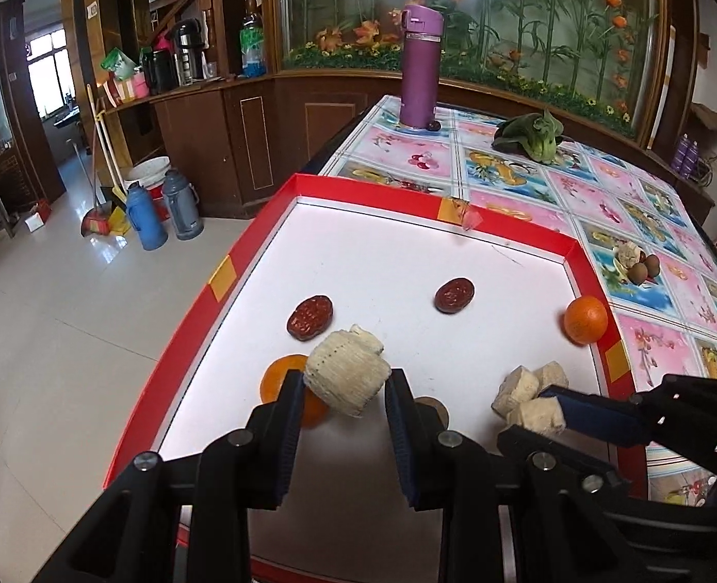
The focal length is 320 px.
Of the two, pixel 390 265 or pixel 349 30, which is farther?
pixel 349 30

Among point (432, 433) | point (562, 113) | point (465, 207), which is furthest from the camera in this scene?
point (562, 113)

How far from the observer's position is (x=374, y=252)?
233 mm

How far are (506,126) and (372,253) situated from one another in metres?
0.369

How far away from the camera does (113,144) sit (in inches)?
52.28

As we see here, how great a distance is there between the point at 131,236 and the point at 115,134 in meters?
0.654

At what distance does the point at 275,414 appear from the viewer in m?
0.088

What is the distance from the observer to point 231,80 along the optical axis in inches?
43.34

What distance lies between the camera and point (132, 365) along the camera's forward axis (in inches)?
37.04

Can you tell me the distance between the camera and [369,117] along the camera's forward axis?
47.2 centimetres

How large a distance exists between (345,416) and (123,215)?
2092 millimetres

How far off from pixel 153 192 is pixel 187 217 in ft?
0.808

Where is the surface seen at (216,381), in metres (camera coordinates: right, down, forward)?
(-0.075, 0.048, 0.153)

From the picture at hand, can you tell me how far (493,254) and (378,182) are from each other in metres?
0.147

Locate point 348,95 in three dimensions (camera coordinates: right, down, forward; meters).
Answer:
(-0.033, -0.833, 1.169)

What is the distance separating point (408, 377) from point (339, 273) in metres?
0.087

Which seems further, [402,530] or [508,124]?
[508,124]

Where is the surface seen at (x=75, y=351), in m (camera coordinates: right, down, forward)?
(-1.212, 0.250, 0.939)

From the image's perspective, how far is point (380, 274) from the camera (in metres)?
0.217

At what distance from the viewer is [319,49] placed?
1.091 metres

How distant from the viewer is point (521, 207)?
32.0cm

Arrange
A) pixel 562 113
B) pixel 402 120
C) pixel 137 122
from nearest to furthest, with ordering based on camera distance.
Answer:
pixel 402 120
pixel 562 113
pixel 137 122

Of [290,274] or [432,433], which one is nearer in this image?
[432,433]
